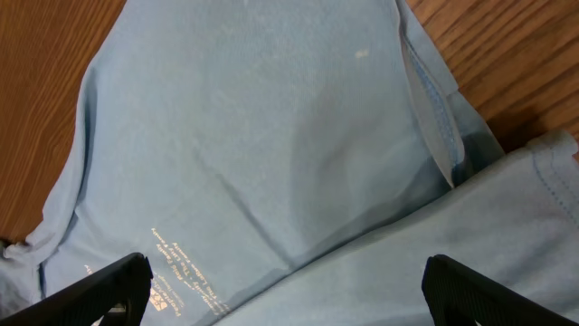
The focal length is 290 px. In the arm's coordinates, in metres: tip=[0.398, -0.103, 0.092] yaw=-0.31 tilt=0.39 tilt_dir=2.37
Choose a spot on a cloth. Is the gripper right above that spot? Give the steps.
Cloth: pixel (280, 126)
Going straight down, the gripper lands at: (342, 179)
Gap right in the picture ≈ -0.041 m
Gap up in the picture ≈ 0.031 m
Picture right, in the arm's axes = (cos(yaw), sin(yaw)) = (cos(-0.31), sin(-0.31)) = (0.952, -0.305)
Picture up, in the arm's axes = (-sin(yaw), cos(yaw)) = (0.305, 0.952)
Move = gap right · picture right + gap up · picture up = -0.041 · (0.952, -0.305) + 0.031 · (0.305, 0.952) = (-0.030, 0.042) m
Goal = tip + move = (0.398, -0.103) + (-0.030, 0.042) = (0.368, -0.061) m
Distance to move = √((-0.030)² + 0.042²) = 0.052 m
Lined up (within 0.02 m)? 0.052 ≥ 0.02, so no
